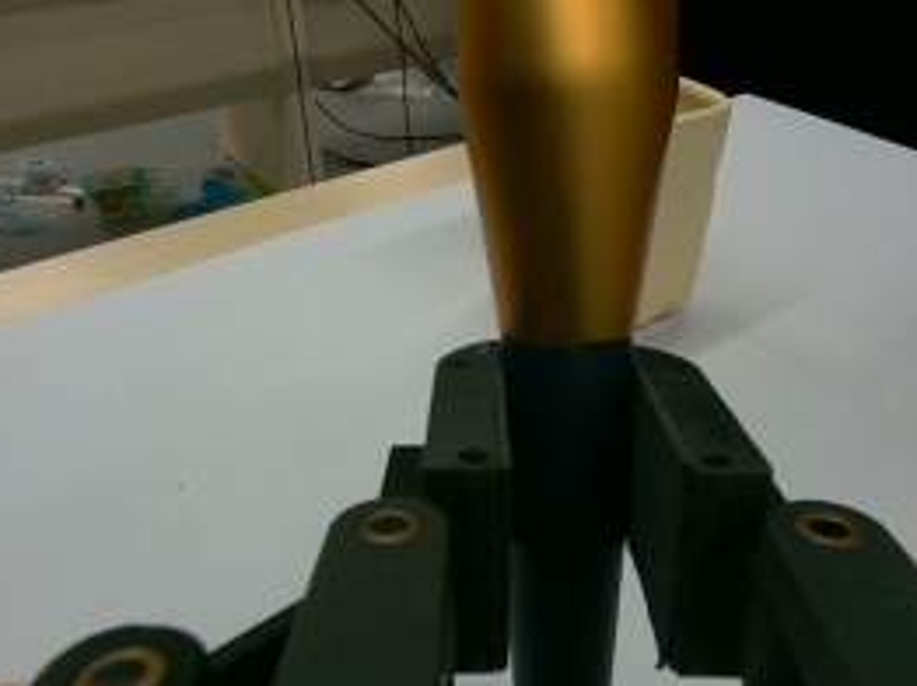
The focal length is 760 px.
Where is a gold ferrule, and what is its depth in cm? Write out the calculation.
Pixel: (568, 75)
Edge pixels: (467, 140), (666, 140)
Apparent size = 666 - 467 = 199 px
Actual size ≈ 2.1 cm
Depth = focal length * actual size / apparent size = 760 * 2.1 / 199 = 8.0 cm
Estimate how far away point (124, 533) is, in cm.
27.6
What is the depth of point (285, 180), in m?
1.830
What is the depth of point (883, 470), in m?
0.309
